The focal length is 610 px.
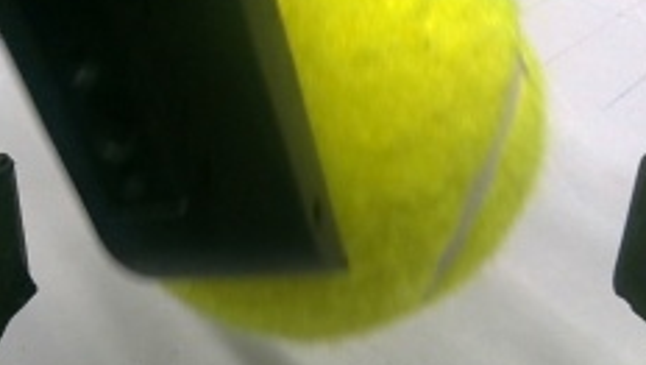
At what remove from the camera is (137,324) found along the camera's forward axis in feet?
0.491

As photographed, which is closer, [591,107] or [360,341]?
[360,341]

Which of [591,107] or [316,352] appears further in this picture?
[591,107]

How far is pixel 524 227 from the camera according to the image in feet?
0.594

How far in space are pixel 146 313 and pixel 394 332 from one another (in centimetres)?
6.3

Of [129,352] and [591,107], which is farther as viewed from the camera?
[591,107]

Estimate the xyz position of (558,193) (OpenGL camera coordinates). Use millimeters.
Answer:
(71, -3, -192)

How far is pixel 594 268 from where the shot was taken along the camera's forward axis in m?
0.171

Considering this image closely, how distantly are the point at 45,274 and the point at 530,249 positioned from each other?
0.134 meters

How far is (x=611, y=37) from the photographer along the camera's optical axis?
10.36 inches

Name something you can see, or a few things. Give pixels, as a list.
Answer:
- ball (419,104)

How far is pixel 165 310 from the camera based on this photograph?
153mm

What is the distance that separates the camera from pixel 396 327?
15.4 centimetres

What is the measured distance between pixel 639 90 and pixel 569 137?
1.79 inches

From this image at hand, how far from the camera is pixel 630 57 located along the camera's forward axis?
25.2 cm

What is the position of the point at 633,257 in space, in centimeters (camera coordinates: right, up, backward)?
(4.5, -1.1, -9.2)

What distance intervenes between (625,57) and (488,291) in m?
0.142

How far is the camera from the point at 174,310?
0.504 ft
